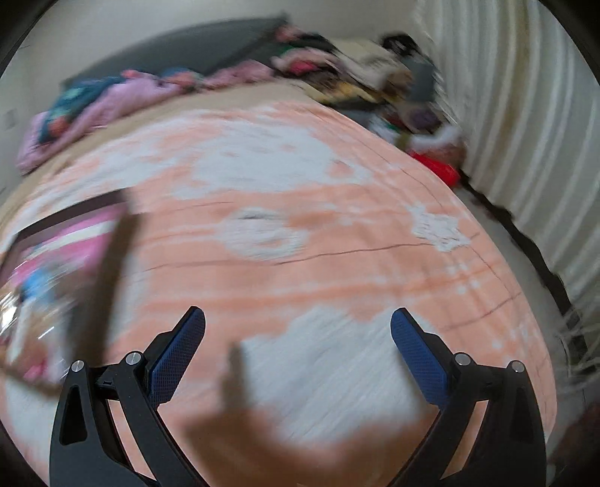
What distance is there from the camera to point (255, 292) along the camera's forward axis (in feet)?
0.523

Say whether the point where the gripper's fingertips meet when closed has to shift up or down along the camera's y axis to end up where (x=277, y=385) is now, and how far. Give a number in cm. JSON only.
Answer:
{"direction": "down", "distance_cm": 4.4}

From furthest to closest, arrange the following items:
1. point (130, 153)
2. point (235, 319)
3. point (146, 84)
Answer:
1. point (146, 84)
2. point (130, 153)
3. point (235, 319)

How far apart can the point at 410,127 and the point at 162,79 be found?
1514 millimetres

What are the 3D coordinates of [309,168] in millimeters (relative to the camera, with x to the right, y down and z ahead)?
(15, -101, 286)

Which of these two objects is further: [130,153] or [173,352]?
[130,153]

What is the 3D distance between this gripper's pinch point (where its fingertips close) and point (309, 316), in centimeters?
2.1

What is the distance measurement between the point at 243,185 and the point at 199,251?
0.357 feet

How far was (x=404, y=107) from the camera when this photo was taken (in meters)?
1.120

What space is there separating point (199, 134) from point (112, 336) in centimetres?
44.7

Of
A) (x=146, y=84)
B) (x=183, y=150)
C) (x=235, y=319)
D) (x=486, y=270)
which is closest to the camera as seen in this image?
(x=235, y=319)

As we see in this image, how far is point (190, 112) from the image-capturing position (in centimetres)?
56.3

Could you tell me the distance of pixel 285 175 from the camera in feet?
0.896

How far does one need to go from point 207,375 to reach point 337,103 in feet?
5.022

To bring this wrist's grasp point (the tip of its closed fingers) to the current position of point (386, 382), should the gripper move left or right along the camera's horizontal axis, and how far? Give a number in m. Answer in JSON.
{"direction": "right", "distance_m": 0.054}

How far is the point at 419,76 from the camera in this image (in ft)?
3.604

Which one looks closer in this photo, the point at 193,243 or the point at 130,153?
the point at 193,243

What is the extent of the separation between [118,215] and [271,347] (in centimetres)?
25.2

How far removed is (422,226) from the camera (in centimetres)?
19.9

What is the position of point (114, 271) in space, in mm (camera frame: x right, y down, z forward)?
(-174, 24, 166)

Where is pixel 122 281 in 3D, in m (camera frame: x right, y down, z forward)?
(-0.155, 0.031, 0.159)

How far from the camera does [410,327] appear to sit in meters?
0.089

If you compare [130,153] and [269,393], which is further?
[130,153]

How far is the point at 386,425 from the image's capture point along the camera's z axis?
9.8 cm

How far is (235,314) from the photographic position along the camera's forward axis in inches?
5.71

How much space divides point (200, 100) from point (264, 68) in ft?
1.835

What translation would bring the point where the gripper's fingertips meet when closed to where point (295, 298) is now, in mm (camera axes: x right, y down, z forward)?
(-3, -1, 27)
